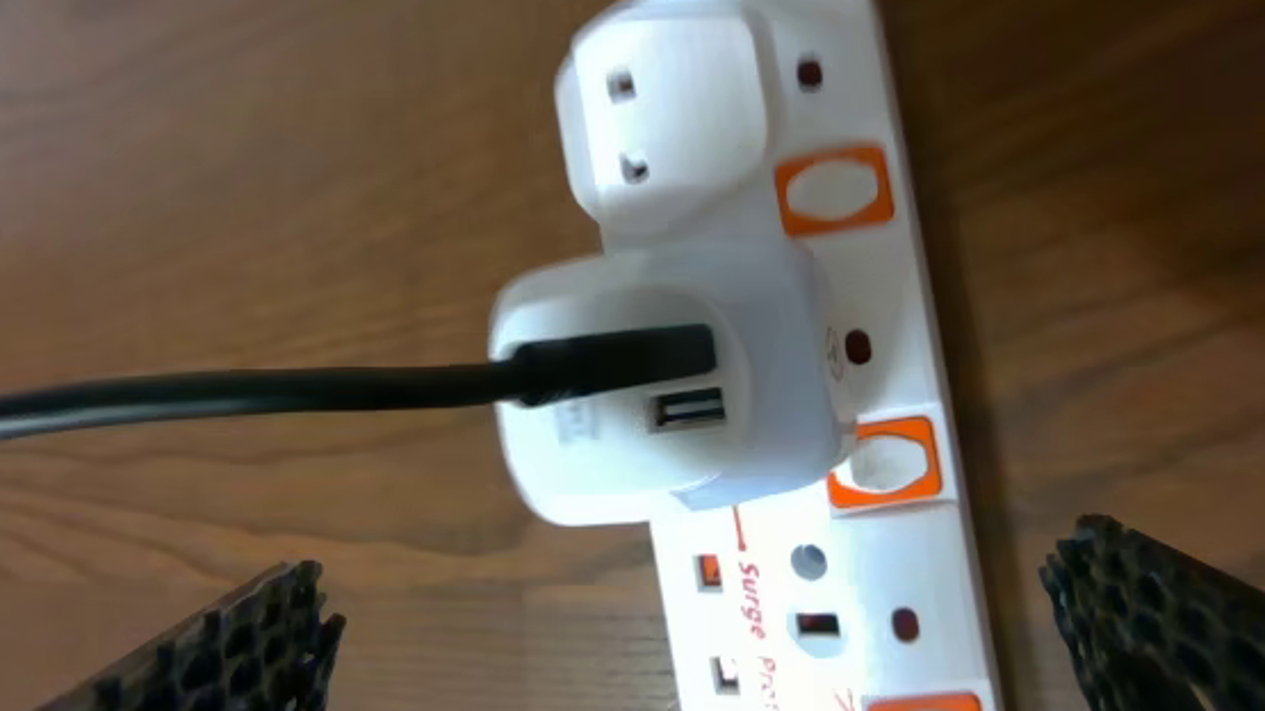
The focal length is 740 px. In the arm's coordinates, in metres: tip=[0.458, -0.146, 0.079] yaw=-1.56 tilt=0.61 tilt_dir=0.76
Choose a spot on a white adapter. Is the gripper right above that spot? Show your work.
White adapter: pixel (725, 438)
Going straight down, the gripper lands at: (796, 507)
Gap right in the picture ≈ -0.002 m
Gap up in the picture ≈ 0.018 m
Picture right, in the arm's axes = (cos(yaw), sin(yaw)) = (cos(-1.56), sin(-1.56)) = (0.011, -1.000)
Picture up, in the arm's axes = (-sin(yaw), cos(yaw)) = (1.000, 0.011)
Move = gap right × picture right + gap up × picture up = -0.002 × (0.011, -1.000) + 0.018 × (1.000, 0.011) = (0.018, 0.002) m
Goal = tip + move = (0.458, -0.146) + (0.018, 0.002) = (0.476, -0.144) m
Distance to move = √(0.018² + 0.002²) = 0.018 m
Lined up (within 0.02 m)? 0.018 < 0.02, so yes
